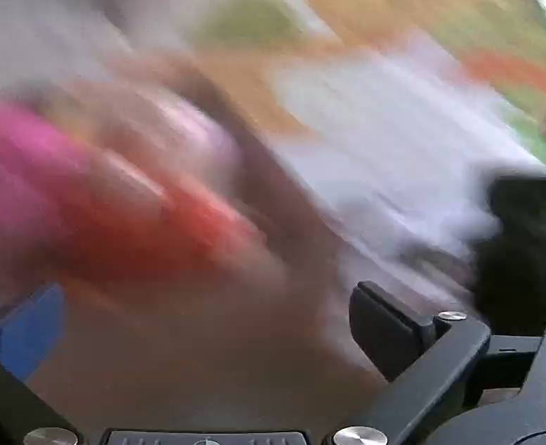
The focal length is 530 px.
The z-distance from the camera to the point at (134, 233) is 19 cm.
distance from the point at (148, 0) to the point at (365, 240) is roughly 51 cm
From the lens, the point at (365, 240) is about 33 cm away.
